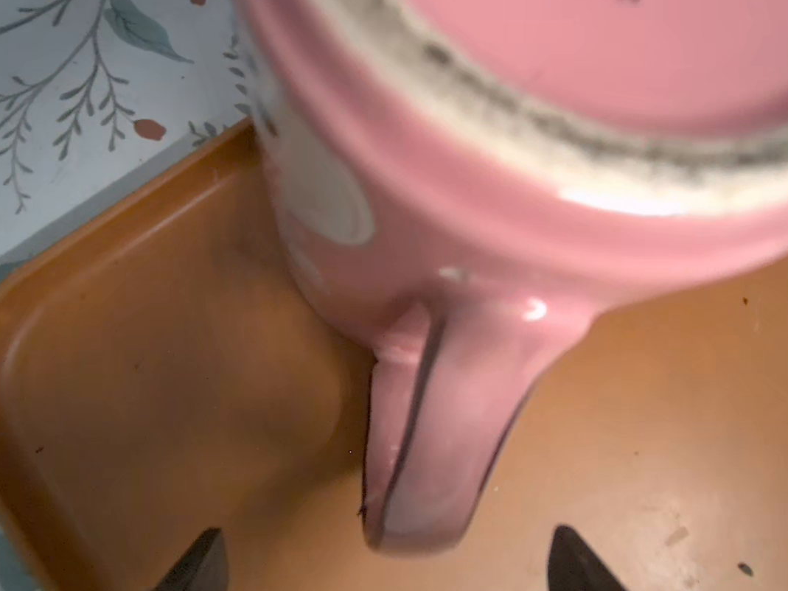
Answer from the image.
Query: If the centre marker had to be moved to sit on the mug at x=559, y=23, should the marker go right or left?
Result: Right
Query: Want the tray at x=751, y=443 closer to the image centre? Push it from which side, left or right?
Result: Right
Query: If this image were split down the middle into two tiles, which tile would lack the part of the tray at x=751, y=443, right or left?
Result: Left
